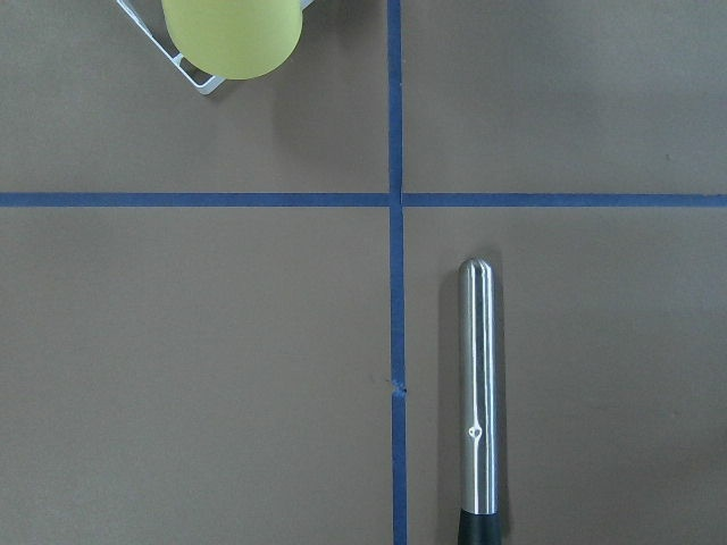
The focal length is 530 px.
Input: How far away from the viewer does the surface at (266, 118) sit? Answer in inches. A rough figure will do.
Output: 15
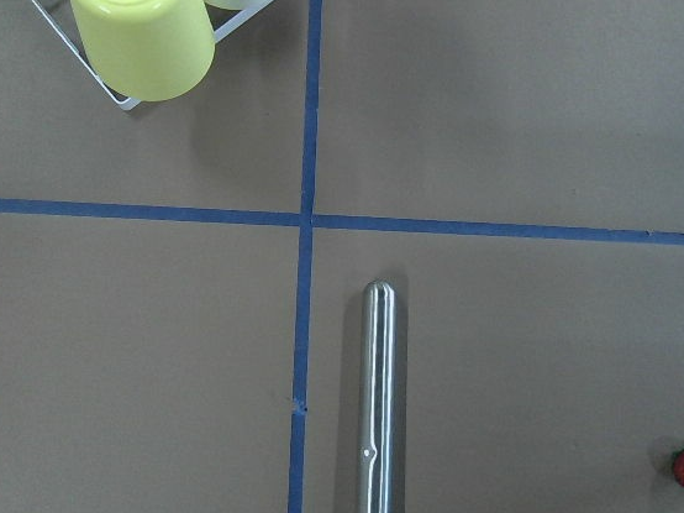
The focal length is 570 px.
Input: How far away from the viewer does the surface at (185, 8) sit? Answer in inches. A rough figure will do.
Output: 11
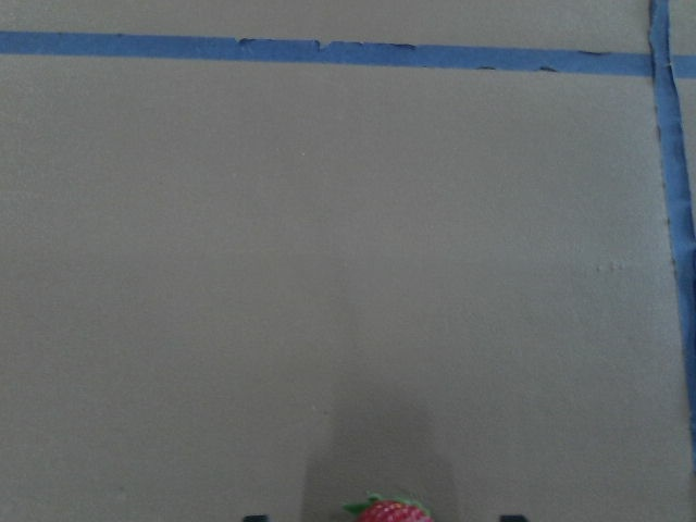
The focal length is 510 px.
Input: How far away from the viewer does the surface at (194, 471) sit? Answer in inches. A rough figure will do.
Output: 7
